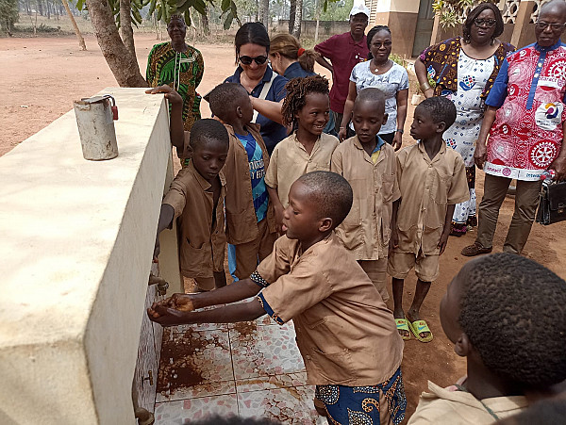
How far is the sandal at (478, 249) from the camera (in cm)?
407.0
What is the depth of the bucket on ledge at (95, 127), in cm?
129.8
